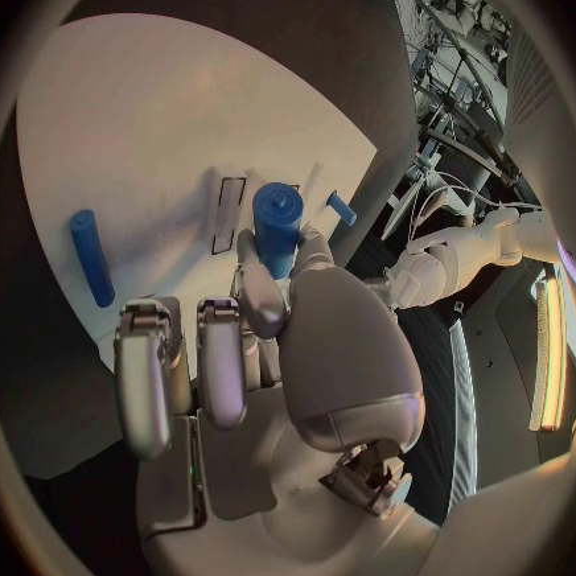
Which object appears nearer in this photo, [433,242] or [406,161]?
[433,242]

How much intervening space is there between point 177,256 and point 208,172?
2.28 inches

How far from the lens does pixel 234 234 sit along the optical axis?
13.9 cm

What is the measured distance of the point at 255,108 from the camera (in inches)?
3.59

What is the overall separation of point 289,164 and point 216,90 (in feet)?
0.291

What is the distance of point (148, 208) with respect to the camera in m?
0.082

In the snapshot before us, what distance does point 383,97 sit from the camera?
167mm

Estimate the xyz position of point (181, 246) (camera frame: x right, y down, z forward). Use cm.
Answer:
(-8.1, -2.5, 11.9)

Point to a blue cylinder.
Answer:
[278, 226]

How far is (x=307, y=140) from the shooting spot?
140 mm

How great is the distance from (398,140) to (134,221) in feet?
1.506

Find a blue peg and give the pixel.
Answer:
(90, 258)

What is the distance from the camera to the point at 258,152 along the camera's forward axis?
0.382ft

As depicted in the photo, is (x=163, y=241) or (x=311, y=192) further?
(x=311, y=192)

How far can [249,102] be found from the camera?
8.5cm

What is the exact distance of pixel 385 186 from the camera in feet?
1.446

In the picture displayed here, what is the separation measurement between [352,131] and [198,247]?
0.201 meters

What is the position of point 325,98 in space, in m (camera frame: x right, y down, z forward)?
(0.033, -0.133, 0.120)

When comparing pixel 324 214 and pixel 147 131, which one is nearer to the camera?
pixel 147 131
